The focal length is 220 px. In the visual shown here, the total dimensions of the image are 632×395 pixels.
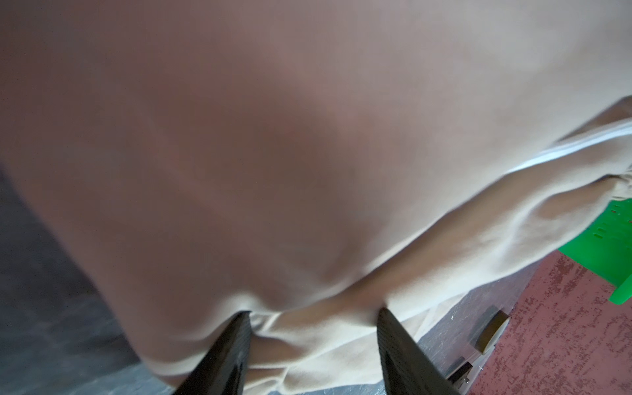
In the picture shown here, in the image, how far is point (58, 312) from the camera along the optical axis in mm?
62

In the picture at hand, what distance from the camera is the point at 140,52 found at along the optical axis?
0.049m

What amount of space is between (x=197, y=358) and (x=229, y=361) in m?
0.020

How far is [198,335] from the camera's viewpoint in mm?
78

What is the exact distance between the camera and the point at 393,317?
0.085m

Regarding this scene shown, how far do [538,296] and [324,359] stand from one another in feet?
2.283

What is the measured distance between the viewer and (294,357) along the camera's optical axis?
0.332 ft

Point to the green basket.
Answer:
[612,239]

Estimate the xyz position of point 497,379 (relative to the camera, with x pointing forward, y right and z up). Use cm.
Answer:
(60.9, 50.7, -47.3)

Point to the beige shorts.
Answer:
(273, 154)

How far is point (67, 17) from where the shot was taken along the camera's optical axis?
0.142 feet

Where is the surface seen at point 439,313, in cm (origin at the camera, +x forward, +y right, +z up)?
(16.9, 9.6, -8.4)

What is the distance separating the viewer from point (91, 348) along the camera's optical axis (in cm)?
7.0

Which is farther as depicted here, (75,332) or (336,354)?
(336,354)

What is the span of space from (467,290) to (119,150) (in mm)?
170

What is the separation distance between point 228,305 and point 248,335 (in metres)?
0.023

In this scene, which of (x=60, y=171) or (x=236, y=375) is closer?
(x=60, y=171)

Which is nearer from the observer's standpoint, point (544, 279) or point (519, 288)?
point (519, 288)

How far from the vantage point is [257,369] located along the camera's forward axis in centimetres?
10.3

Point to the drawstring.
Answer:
(564,146)
